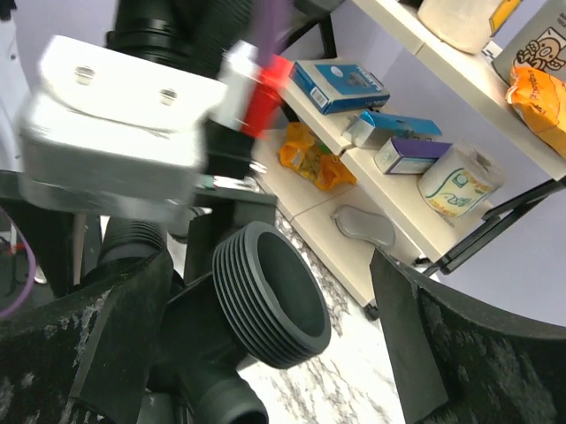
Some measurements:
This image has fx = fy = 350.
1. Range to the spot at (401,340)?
11.1 cm
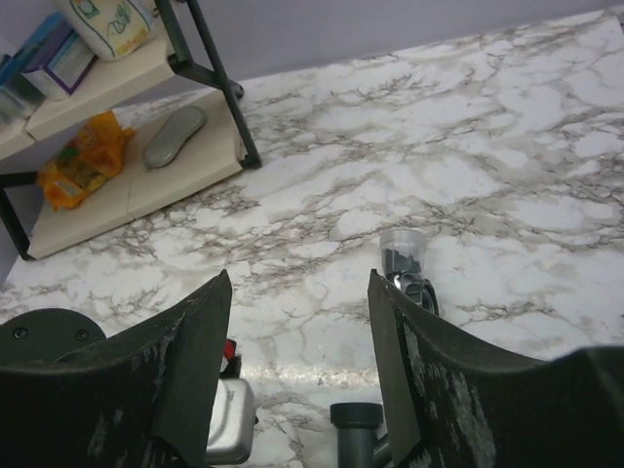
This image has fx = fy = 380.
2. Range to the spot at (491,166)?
53.2 cm
